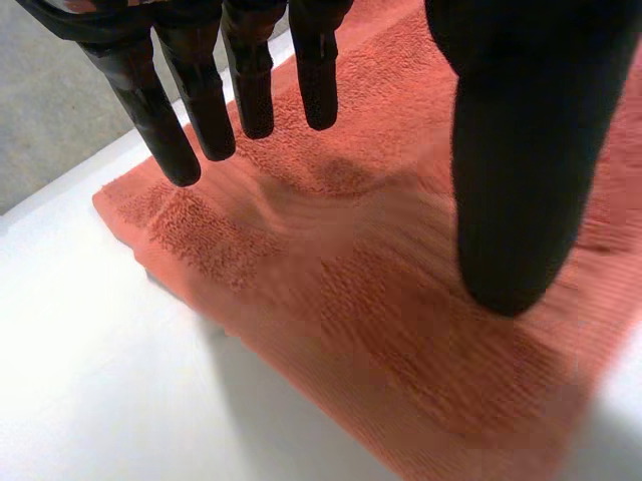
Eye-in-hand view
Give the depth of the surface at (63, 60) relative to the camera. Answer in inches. approximately 21.5 inches
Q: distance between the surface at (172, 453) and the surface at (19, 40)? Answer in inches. approximately 24.8 inches
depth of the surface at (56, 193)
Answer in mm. approximately 513 millimeters
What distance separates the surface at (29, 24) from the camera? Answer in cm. approximately 51.8 centimeters
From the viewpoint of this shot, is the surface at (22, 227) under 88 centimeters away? yep
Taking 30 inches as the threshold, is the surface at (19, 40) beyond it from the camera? nope
